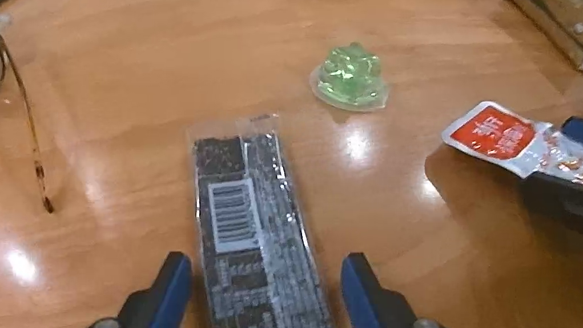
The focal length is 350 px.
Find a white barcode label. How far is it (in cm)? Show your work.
Pixel: (234, 225)
Edge pixels: (211, 219), (257, 212)
Apparent size = sqrt((257 - 211)^2 + (219 - 212)^2) = 47 px
Actual size ≈ 1.8 cm
Depth = focal length * actual size / apparent size = 350 * 1.8 / 47 = 13.4 cm
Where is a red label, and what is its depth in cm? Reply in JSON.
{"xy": [498, 135], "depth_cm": 14.6}
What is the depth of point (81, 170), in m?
0.155
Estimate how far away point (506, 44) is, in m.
0.248
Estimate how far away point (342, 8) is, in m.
0.255
